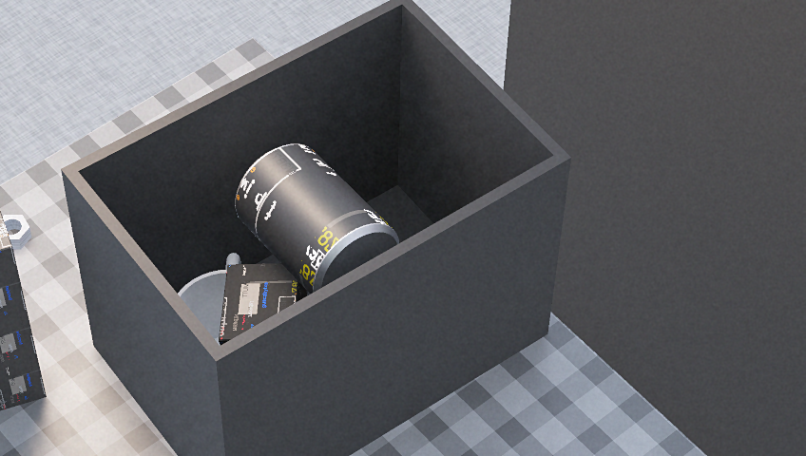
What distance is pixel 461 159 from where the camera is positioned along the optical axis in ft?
5.072

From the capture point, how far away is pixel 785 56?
1.751 meters

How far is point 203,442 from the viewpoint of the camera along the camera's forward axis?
1427 millimetres

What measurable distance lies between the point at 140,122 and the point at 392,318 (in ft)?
1.335

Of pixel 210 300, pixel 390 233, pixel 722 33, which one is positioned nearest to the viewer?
pixel 390 233

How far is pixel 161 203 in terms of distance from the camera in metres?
1.485

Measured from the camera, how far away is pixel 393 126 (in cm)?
161.0

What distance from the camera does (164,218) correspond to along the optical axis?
4.924 feet

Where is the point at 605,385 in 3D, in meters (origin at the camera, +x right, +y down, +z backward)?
(0.159, 0.123, -1.559)

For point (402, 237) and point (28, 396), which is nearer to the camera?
point (28, 396)

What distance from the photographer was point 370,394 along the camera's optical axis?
1.468 metres

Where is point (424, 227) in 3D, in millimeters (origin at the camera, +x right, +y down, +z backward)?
(18, 0, -1647)

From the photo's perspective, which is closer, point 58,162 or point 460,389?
point 460,389

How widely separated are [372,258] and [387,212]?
255mm

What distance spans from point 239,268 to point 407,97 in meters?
0.215

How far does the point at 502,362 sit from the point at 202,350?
33.2cm

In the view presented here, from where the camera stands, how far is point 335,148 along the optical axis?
1580 millimetres
